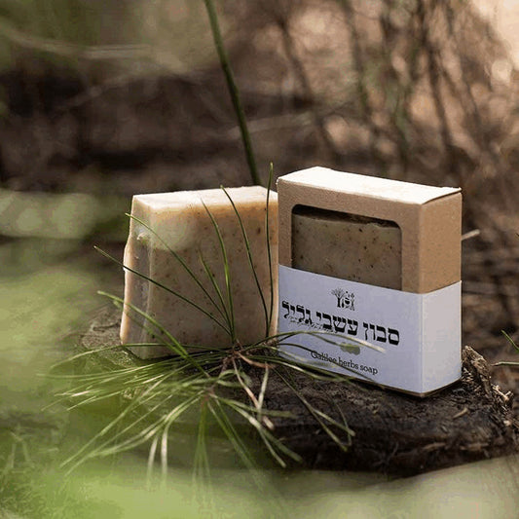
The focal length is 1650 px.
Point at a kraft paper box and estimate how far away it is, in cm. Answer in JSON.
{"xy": [371, 277], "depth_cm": 69.5}
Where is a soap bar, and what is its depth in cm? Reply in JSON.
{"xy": [193, 246], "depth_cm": 72.9}
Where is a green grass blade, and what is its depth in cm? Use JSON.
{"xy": [249, 258], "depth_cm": 72.9}
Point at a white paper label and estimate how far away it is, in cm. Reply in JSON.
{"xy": [376, 325], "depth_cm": 69.3}
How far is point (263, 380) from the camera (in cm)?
69.9
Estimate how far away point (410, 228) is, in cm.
67.6
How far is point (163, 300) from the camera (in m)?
0.728
